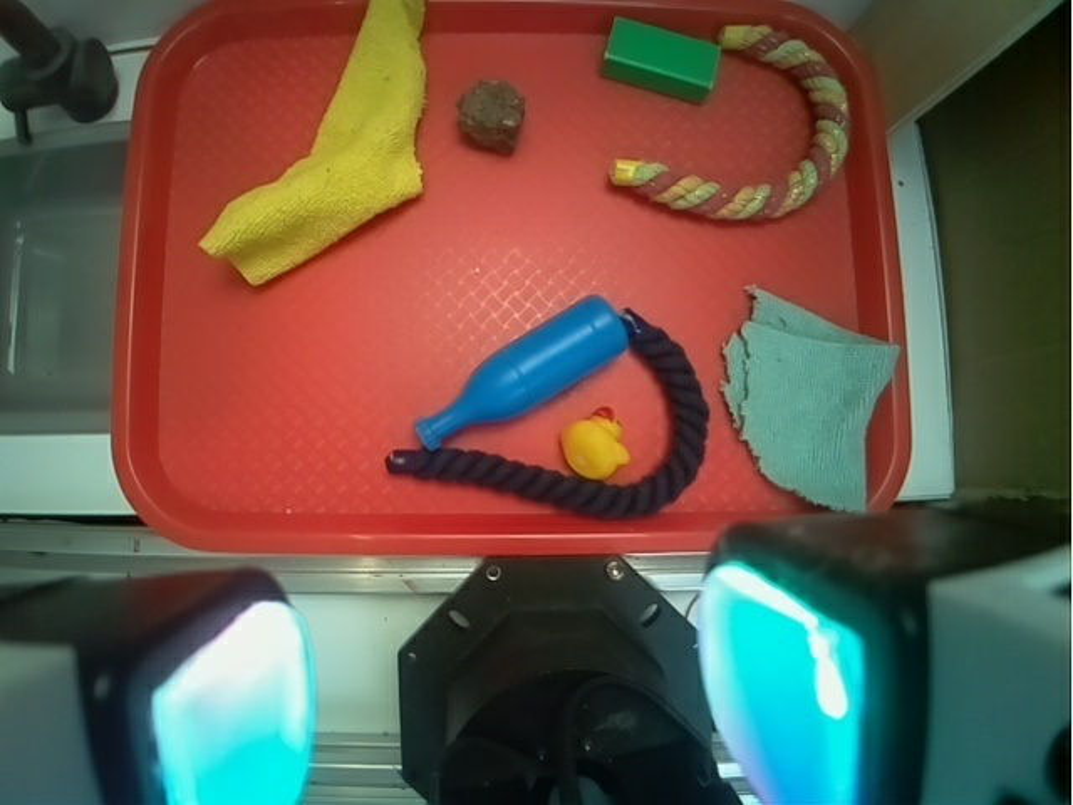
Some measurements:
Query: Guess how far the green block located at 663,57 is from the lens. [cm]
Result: Roughly 29.2 centimeters.
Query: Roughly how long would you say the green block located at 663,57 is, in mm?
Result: Approximately 62 millimeters.
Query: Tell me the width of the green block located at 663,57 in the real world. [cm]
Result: My estimate is 3.4 centimeters.
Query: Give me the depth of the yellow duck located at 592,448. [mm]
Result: 268 millimeters, roughly.
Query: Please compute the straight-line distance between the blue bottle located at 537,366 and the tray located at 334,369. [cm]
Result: Around 10.8 centimeters.
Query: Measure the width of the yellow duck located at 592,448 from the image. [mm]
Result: 32 millimeters or so.
